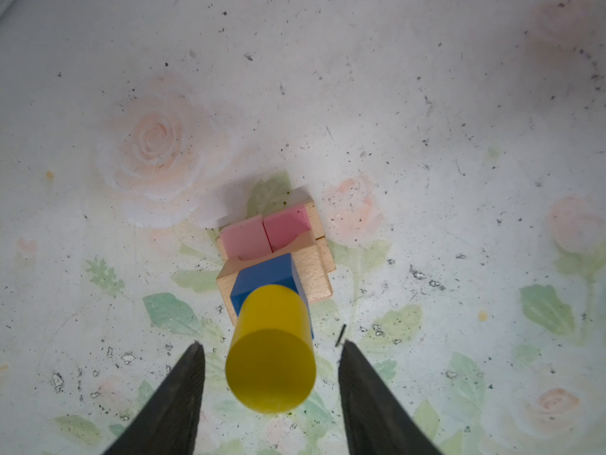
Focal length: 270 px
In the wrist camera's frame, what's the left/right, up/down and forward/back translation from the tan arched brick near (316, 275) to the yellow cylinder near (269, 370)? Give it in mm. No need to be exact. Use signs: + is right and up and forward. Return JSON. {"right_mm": -24, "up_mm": -15, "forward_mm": -58}
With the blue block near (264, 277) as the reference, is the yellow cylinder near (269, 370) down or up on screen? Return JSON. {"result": "down"}
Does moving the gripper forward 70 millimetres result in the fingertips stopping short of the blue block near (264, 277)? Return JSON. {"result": false}
